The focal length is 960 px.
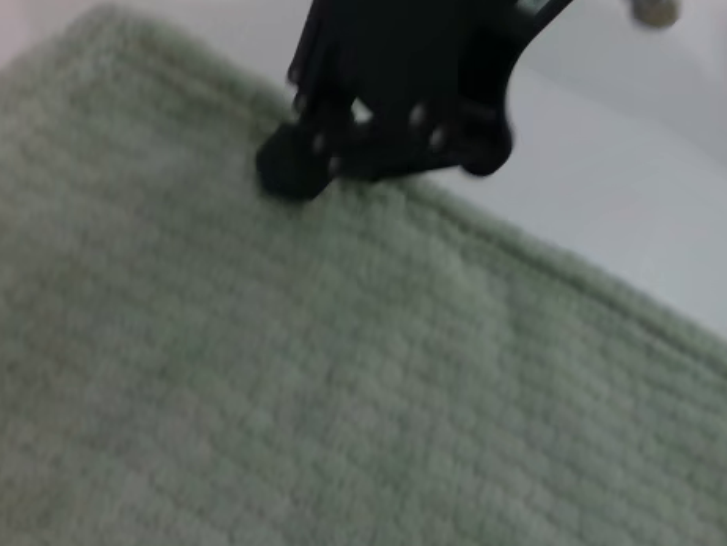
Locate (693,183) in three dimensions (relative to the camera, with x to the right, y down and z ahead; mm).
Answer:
(122, -33, 360)

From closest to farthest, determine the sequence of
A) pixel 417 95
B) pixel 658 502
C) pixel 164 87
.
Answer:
pixel 417 95 < pixel 658 502 < pixel 164 87

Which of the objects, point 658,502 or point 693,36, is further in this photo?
point 693,36

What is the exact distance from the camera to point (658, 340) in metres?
0.305

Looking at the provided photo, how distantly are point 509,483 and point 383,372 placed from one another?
46mm

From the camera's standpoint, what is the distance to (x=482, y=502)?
0.255m

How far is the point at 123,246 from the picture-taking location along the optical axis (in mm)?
270

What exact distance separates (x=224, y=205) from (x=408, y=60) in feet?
0.278

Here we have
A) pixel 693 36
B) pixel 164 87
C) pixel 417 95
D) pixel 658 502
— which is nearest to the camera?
pixel 417 95

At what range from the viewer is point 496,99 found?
0.228m

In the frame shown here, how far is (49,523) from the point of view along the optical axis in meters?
0.221

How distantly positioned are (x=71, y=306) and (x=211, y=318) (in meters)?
0.037

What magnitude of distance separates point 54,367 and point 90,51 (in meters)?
0.115

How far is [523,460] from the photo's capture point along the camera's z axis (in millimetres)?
267

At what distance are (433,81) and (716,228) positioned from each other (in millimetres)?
167

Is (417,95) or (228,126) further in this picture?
(228,126)

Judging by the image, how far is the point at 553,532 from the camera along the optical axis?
0.256 m

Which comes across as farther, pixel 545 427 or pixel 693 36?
pixel 693 36

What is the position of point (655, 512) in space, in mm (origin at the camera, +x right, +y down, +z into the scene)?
(81, 67, 268)

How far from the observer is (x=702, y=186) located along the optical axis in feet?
1.184

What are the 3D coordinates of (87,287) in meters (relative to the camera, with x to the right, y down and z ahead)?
(-0.075, 0.004, 0.260)

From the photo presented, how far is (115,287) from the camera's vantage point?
262 mm

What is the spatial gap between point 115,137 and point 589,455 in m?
0.169
